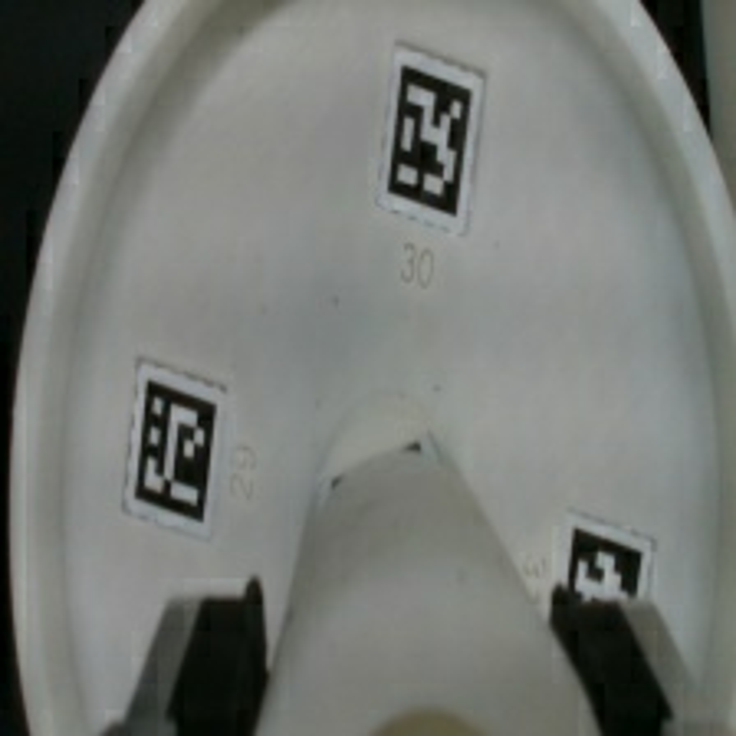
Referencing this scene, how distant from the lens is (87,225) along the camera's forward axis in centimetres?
13.5

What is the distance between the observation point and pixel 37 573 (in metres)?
0.136

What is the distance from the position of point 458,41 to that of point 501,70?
1.2cm

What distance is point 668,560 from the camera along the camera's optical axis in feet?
0.478

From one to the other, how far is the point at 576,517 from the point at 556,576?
0.011 meters

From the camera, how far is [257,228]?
0.468 ft

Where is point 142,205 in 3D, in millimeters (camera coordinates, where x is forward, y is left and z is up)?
(142, 63, 24)

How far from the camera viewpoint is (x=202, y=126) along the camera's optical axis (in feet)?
0.463

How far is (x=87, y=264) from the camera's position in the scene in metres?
0.138

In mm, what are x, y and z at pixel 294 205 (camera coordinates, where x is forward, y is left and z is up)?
(142, 22, 24)

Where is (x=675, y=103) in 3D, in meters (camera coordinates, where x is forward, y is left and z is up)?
(0.134, -0.078, 0.038)

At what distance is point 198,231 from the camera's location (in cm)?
14.3

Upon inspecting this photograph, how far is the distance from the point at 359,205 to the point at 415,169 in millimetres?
16

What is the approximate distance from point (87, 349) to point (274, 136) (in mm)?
61

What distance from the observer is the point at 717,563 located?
145 millimetres

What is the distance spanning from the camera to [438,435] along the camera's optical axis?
5.72 inches

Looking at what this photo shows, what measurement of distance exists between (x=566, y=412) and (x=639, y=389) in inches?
0.79

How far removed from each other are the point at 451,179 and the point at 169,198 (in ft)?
0.253
